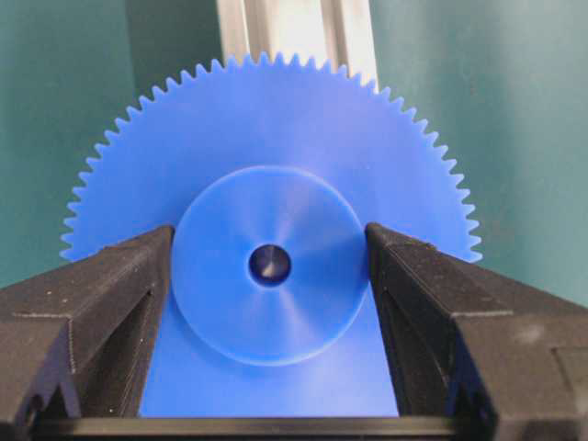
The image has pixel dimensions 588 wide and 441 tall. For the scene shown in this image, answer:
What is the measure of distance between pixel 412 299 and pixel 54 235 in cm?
18.3

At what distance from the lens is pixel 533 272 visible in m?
0.23

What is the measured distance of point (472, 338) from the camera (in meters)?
0.09

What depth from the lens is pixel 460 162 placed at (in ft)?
0.76

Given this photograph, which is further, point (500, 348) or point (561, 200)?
point (561, 200)

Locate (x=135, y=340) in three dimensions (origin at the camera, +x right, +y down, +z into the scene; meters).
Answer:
(-0.036, 0.030, 0.141)

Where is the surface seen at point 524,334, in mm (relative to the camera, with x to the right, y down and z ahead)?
(38, 18, 91)

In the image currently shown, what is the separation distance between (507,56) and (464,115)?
0.03m

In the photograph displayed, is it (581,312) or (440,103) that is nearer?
(581,312)

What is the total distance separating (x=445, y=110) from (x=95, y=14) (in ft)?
0.50

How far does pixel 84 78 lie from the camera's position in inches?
9.85

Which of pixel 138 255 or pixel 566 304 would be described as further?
pixel 138 255

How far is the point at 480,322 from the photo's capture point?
0.310 feet

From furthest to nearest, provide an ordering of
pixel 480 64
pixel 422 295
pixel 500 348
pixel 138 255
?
1. pixel 480 64
2. pixel 138 255
3. pixel 422 295
4. pixel 500 348

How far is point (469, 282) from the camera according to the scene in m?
0.11

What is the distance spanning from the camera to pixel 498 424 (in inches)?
3.13

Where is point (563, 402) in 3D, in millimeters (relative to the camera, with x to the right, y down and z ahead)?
(39, 26, 81)

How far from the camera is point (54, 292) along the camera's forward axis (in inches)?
4.33

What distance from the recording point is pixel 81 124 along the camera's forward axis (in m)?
0.25

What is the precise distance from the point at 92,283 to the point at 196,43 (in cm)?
15.2

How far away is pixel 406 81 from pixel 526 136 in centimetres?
5.2

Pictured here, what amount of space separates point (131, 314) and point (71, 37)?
15.9 centimetres

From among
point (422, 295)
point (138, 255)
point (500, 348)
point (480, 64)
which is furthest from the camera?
point (480, 64)
